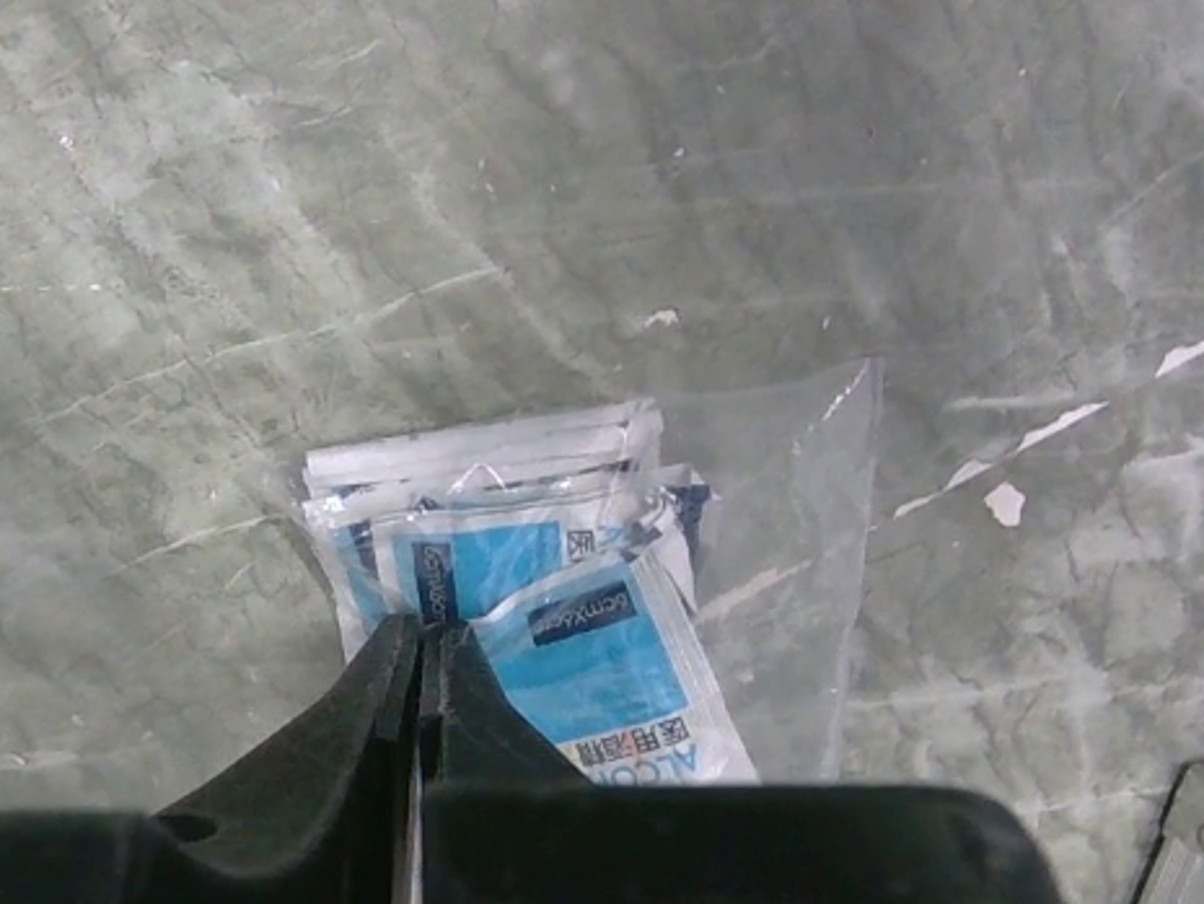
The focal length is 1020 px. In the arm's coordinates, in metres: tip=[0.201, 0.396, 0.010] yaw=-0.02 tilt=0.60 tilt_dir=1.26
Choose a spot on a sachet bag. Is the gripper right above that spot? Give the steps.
Sachet bag: at (589, 659)
Where the gripper would land: (435, 614)
Gap right in the image: about 0.021 m
Gap up in the image: about -0.005 m
Image right, in the arm's axes = (cos(yaw), sin(yaw)) = (cos(-0.02), sin(-0.02)) = (1.000, -0.020)
Image up, in the arm's axes = (-sin(yaw), cos(yaw)) = (0.020, 1.000)
Move = gap right * image right + gap up * image up = 0.021 * (1.000, -0.020) + (-0.005) * (0.020, 1.000) = (0.021, -0.005) m
New position = tip + move = (0.201, 0.396) + (0.021, -0.005) = (0.222, 0.391) m
Distance to move = sqrt(0.021^2 + (-0.005)^2) = 0.022 m
Lined up (within 0.02 m)? 0.022 >= 0.02, so no
